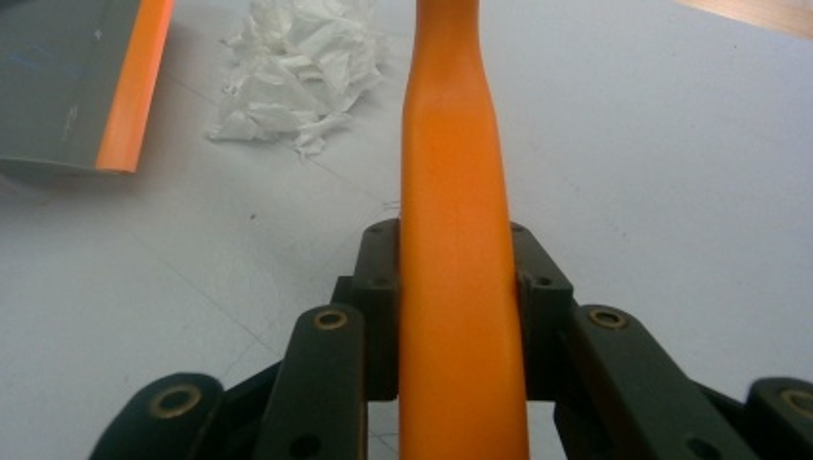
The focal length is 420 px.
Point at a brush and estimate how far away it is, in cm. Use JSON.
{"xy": [455, 173], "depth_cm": 9.6}
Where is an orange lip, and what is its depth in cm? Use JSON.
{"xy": [135, 87], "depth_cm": 21.1}
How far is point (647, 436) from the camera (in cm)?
4.8
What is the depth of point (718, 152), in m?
0.246
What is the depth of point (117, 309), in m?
0.192
